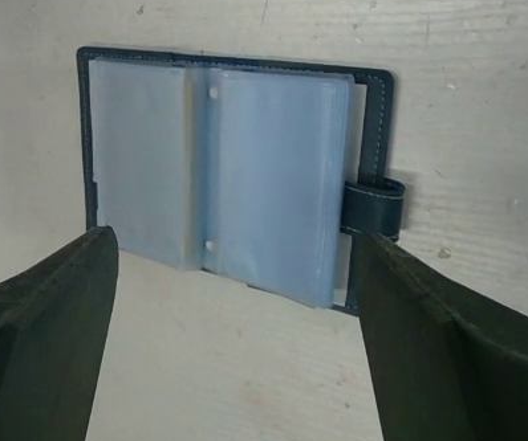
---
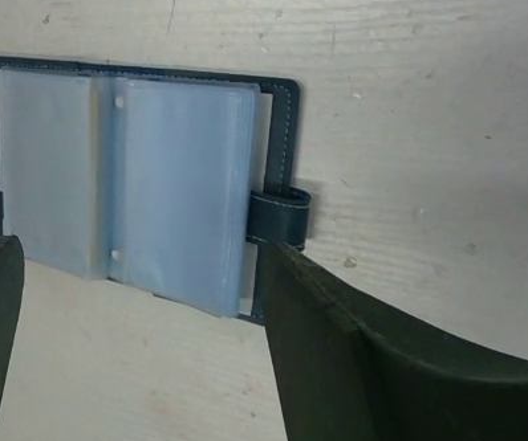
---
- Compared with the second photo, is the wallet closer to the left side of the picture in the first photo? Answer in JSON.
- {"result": "no"}
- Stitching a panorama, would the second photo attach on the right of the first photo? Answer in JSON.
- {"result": "yes"}
